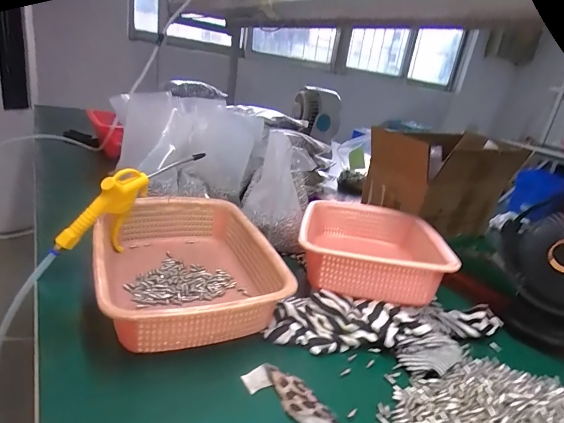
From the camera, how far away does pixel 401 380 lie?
42.0cm

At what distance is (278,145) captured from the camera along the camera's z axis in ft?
1.999

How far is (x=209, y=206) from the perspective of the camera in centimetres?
63.1

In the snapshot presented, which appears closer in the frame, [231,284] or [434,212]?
[231,284]

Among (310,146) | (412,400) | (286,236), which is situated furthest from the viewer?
(310,146)

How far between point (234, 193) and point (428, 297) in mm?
421

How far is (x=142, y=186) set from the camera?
51.9 centimetres

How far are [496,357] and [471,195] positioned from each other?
15.59 inches

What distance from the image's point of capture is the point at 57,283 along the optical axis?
50.4 cm

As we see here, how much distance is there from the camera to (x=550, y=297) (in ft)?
1.666

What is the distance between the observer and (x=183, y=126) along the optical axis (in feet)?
2.271

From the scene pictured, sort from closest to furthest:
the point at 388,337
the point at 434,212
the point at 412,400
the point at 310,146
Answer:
the point at 412,400 < the point at 388,337 < the point at 434,212 < the point at 310,146

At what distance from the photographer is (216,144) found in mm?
748

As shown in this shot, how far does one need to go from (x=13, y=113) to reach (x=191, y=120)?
2233 millimetres

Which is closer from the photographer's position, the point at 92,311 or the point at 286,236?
the point at 92,311

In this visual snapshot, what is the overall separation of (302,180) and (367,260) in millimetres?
394

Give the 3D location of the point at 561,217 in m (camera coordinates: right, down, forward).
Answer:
(0.369, 0.009, 0.490)

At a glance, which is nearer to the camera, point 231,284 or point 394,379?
point 394,379

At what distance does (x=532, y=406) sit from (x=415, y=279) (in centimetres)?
17.5

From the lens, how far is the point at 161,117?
3.076 ft

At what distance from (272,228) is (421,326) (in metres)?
0.275

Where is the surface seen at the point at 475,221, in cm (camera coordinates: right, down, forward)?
(45.2, 2.3, 86.5)

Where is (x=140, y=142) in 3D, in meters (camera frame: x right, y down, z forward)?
(-0.407, -0.199, 1.064)
